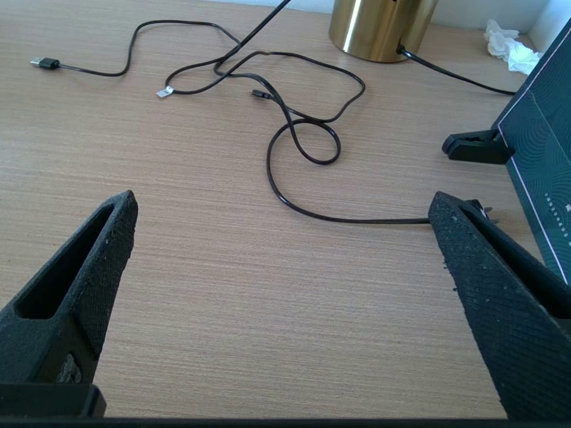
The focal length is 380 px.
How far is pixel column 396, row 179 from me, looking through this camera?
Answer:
37.3 centimeters
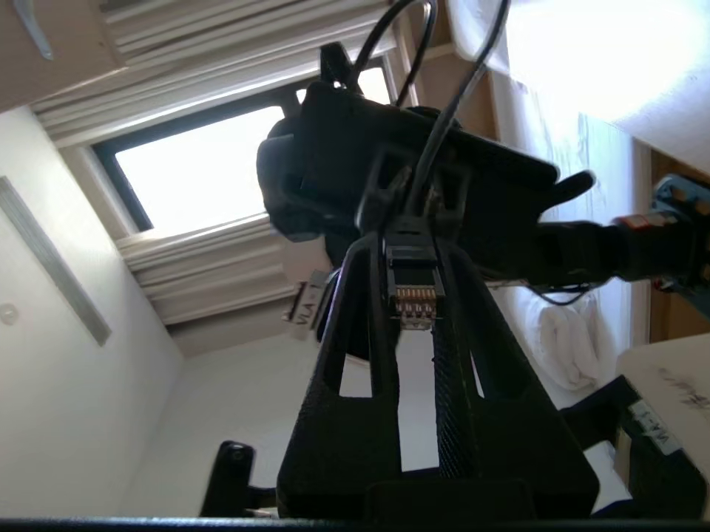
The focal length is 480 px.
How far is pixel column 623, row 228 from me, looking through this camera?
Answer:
56.6 centimeters
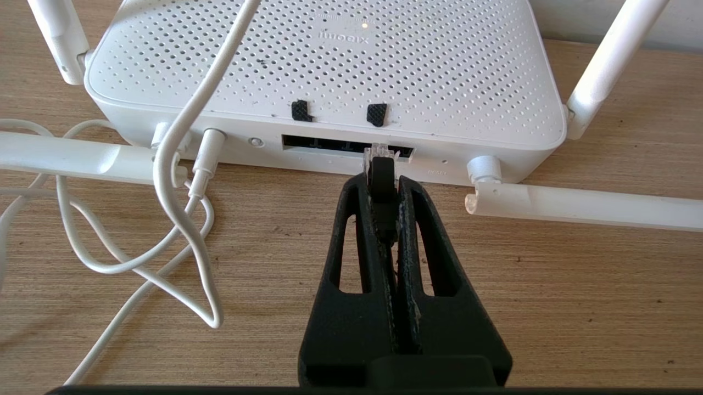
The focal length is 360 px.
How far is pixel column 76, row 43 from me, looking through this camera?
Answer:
15.3 centimeters
